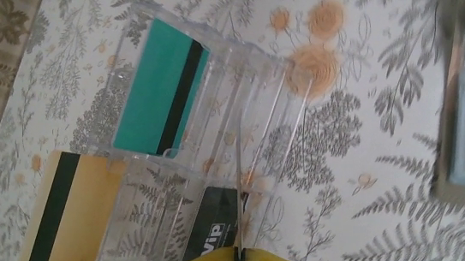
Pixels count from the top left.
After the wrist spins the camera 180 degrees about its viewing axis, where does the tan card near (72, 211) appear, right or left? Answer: Right
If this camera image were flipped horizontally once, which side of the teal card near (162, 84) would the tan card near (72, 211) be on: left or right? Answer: Right
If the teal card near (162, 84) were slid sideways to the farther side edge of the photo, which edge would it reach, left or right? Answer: Right
